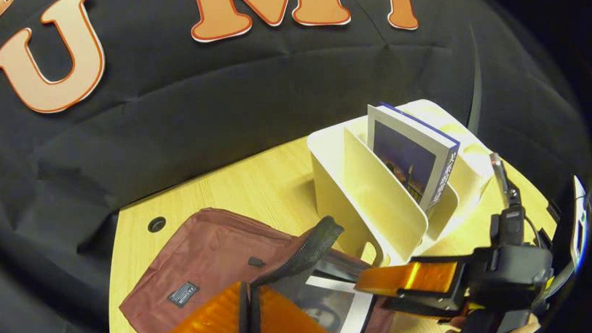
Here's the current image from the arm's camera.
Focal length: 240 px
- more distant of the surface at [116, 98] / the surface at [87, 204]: The surface at [87, 204].
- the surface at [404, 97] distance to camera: 763mm.
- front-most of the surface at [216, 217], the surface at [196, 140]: The surface at [216, 217].
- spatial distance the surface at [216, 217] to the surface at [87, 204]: 489mm.
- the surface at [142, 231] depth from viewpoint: 495mm.
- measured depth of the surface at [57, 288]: 300mm.
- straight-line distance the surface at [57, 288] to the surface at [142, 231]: 378mm.
